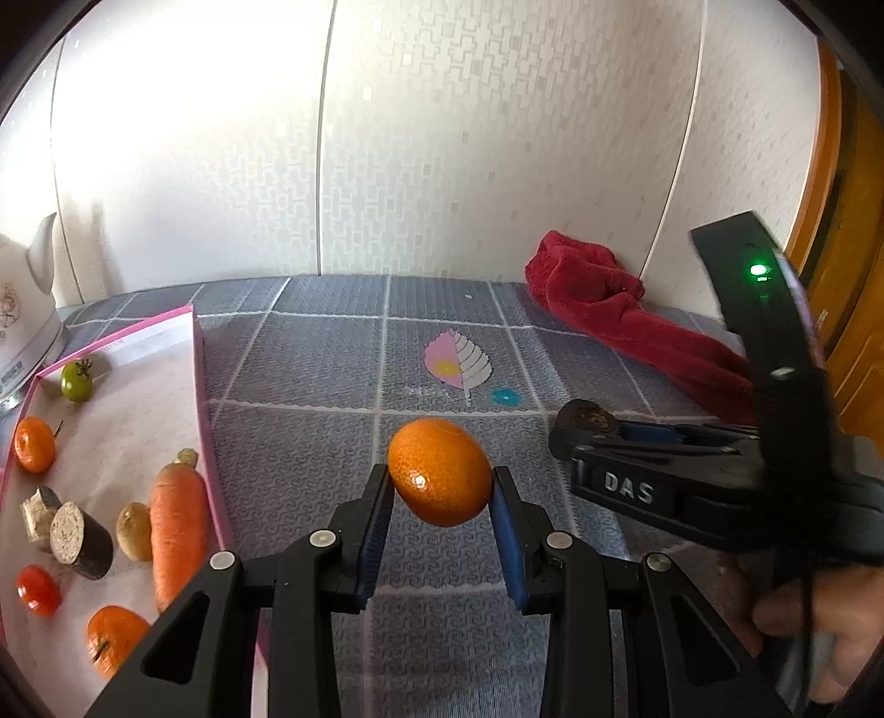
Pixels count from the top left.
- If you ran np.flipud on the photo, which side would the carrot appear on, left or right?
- left
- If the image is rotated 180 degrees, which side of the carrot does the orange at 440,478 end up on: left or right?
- left
